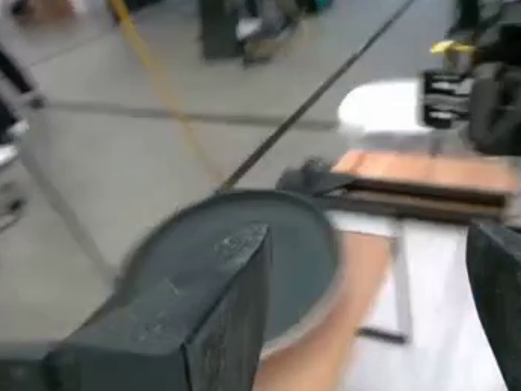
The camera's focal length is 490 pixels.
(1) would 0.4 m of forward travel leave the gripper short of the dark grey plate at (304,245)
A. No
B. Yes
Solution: A
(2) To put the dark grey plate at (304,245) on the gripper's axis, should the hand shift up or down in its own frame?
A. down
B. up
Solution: A
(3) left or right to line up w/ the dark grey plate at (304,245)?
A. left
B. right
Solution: A
